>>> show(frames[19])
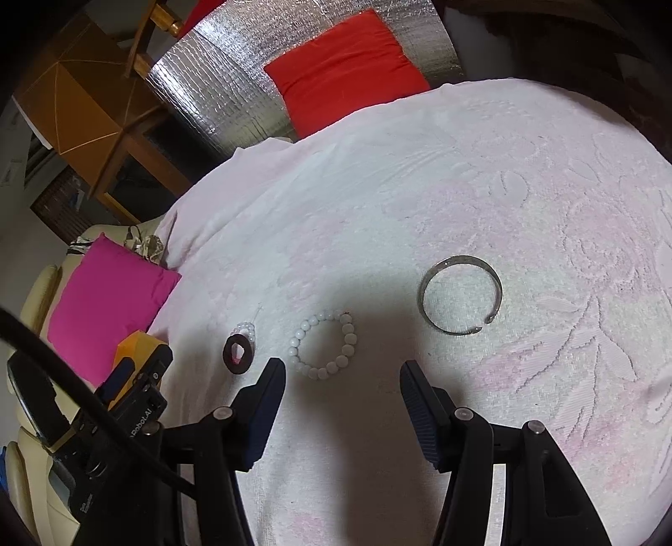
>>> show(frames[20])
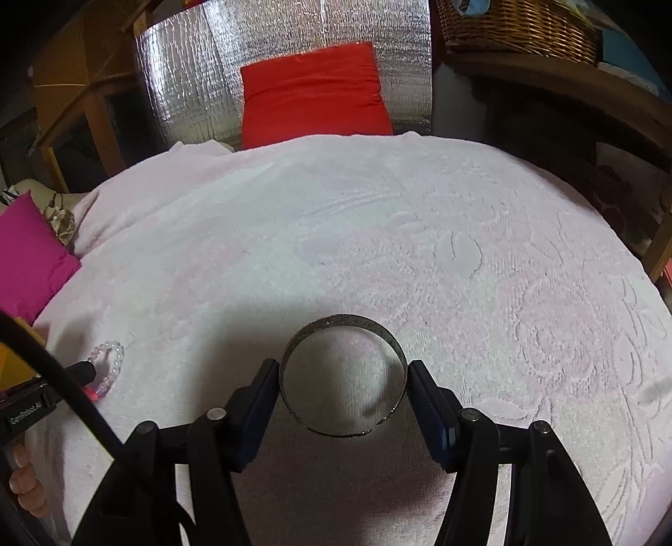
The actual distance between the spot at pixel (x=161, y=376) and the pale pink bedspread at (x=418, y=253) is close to 22.0 cm.
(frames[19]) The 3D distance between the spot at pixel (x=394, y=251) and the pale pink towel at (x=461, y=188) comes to 10.1 cm.
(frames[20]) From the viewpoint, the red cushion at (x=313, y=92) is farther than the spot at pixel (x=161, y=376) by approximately 37.3 cm.
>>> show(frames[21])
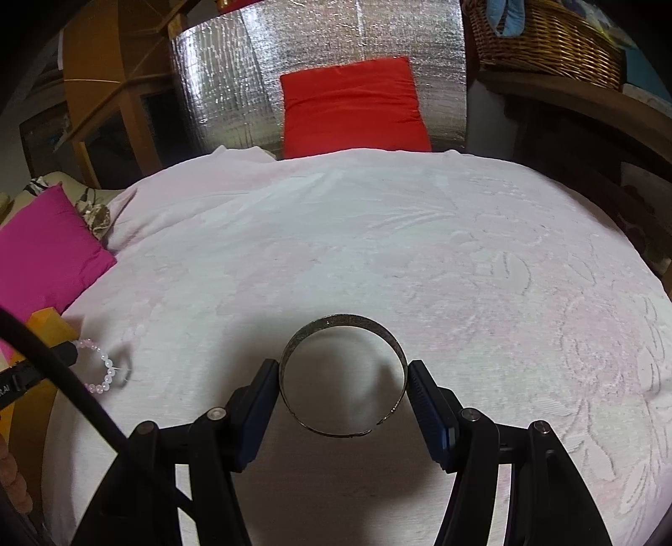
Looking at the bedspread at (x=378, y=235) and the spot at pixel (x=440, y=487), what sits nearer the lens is the spot at pixel (x=440, y=487).
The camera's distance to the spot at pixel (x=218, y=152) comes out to 48.7 cm.
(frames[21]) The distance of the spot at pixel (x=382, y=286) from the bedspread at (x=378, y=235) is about 7.2 cm.
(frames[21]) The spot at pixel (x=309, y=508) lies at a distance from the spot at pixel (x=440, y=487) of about 6.9 cm.
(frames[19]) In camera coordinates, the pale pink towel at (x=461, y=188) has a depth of 22.4 cm.
